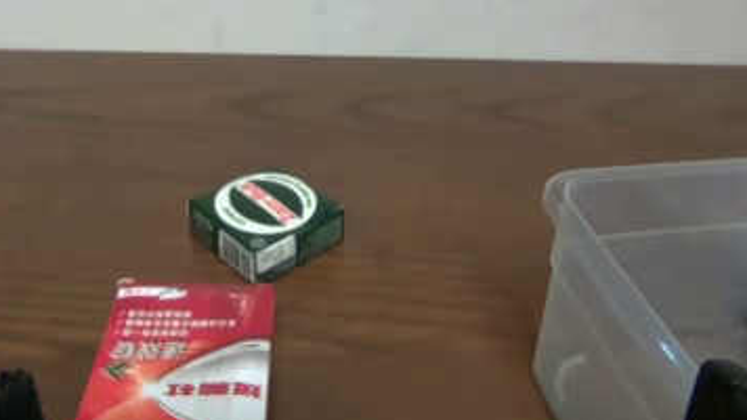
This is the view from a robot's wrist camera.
Input: To grasp the dark green Zam-Buk box, what opening width is needed?
Output: ~0.068 m
Input: Tell me the distance from the viewpoint to the container.
Output: ~0.309 m
Input: distance from camera to the dark green Zam-Buk box?
Output: ~0.362 m
